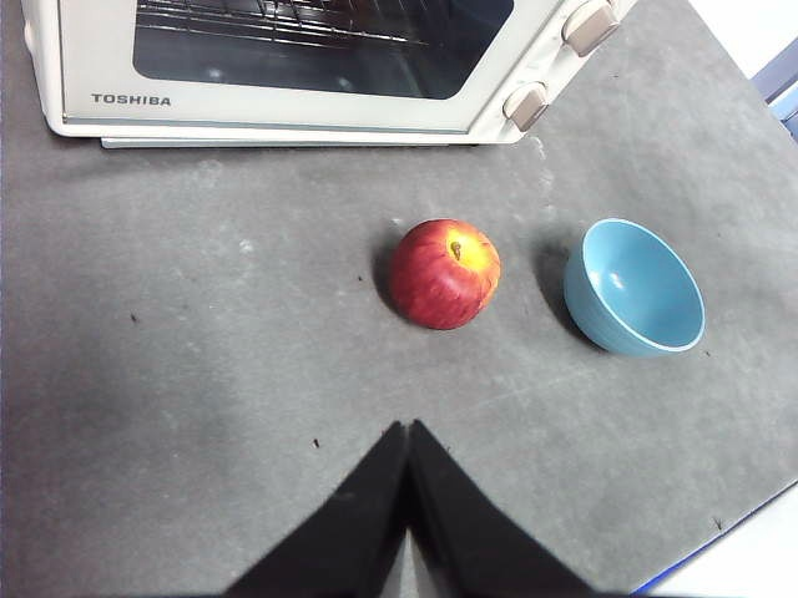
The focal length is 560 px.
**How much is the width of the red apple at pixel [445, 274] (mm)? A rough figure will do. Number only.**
71

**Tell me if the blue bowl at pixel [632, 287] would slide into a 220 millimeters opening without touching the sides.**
Yes.

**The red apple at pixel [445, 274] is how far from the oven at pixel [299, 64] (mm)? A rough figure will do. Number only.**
160

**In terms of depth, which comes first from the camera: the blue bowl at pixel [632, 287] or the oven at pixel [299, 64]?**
oven

